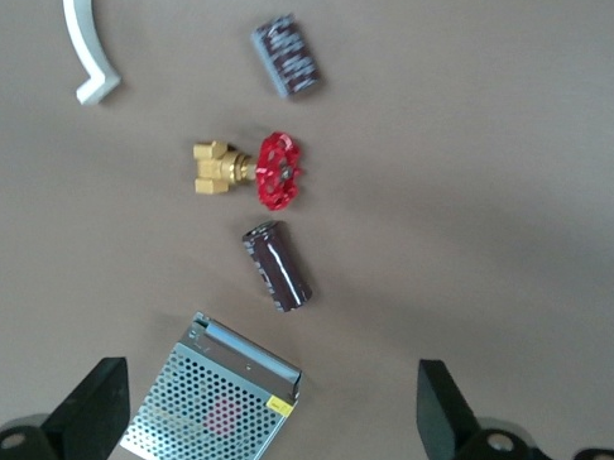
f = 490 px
- how far forward along the tool axis is the brass valve located at x=221, y=167 relative to the finger tips
Reply in plain English.
- About 17.9 cm.
- How much lateral travel brings the tool tip in line with the brass valve located at x=221, y=167? Reply in plain English.
- From here, 4.6 cm to the left.
- Depth of the dark brown electrolytic capacitor located at x=267, y=245 from the viewer? Reply in plain English.
- That's 35.0 cm.
- what's the forward distance to the red handwheel located at x=278, y=169 from the fingertips along the approach axis
Reply in plain English.
- 16.2 cm from the fingertips.
- gripper has to go left to reach the dark brown electrolytic capacitor located at x=267, y=245?
- Yes.
